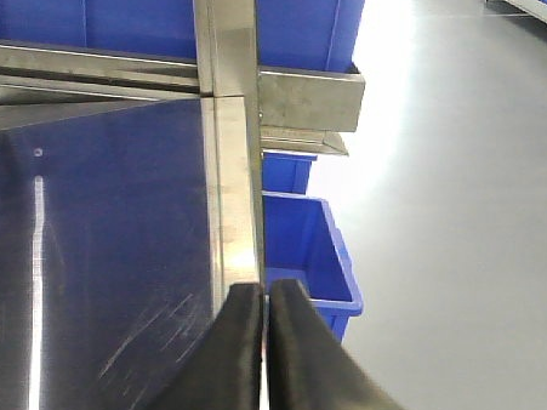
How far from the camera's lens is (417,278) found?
1.629m

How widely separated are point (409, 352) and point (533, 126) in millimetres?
1438

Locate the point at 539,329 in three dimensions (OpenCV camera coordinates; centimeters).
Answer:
(62.8, 29.3, 146.2)

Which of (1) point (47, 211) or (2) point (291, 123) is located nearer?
(1) point (47, 211)

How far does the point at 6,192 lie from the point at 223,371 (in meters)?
0.433

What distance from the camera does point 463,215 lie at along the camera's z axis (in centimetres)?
189.4

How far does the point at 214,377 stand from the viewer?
82 millimetres

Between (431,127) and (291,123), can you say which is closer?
(291,123)

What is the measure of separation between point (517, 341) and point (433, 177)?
789mm

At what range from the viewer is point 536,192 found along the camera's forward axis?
200.9 cm

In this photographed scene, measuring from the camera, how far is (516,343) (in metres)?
1.420

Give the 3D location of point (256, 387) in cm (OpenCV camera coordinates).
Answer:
(-0.2, 2.6, 8.7)

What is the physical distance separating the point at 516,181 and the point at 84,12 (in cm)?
174.3

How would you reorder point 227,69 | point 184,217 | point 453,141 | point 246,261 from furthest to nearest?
point 453,141
point 227,69
point 184,217
point 246,261

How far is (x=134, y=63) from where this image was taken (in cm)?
66.7

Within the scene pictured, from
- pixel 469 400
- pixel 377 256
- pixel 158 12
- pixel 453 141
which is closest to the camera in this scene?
pixel 158 12

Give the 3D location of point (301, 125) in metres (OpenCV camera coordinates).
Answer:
(0.034, -0.098, 0.734)

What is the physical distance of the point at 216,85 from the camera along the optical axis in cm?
64.5

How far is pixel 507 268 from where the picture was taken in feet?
5.441

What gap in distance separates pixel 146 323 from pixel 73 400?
0.060 metres

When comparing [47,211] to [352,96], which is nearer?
[47,211]

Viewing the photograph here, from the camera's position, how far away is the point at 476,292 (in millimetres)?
1577

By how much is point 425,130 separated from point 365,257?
3.057ft
